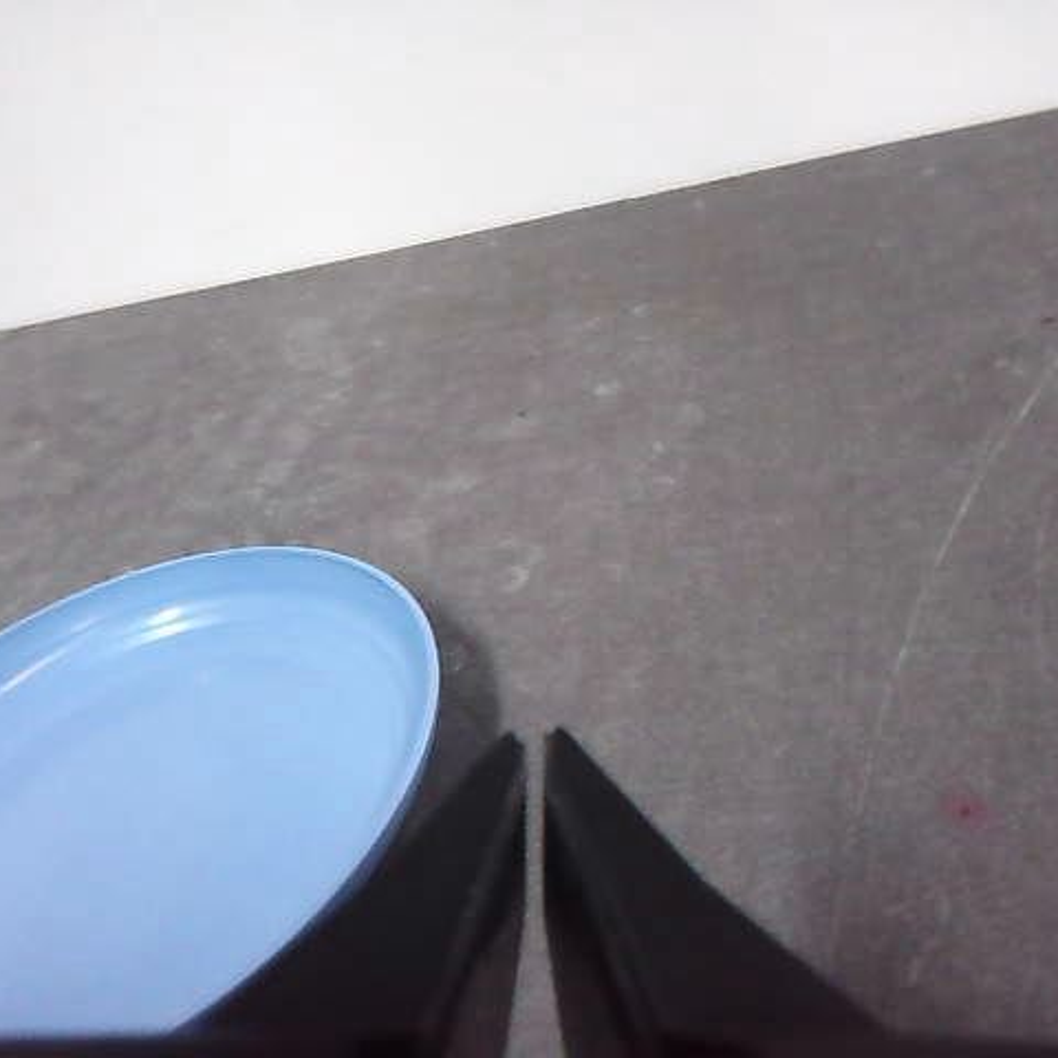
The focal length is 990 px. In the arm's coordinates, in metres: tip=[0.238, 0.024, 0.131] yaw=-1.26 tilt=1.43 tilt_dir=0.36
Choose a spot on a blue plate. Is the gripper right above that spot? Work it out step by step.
Blue plate: at (117, 796)
Where the gripper would land: below the image
Offset right in the image ≈ -0.161 m
Offset up in the image ≈ 0.133 m
Image right, in the arm's axes = (cos(yaw), sin(yaw)) = (cos(-1.26), sin(-1.26)) = (0.306, -0.952)
Image up, in the arm's axes = (-sin(yaw), cos(yaw)) = (0.952, 0.306)
Move = offset right × image right + offset up × image up = -0.161 × (0.306, -0.952) + 0.133 × (0.952, 0.306) = (0.077, 0.194) m
Goal = tip + move = (0.238, 0.024) + (0.077, 0.194) = (0.315, 0.218) m
Distance to move = √(0.077² + 0.194²) = 0.209 m
Lined up (within 0.02 m)? 0.209 ≥ 0.02, so no
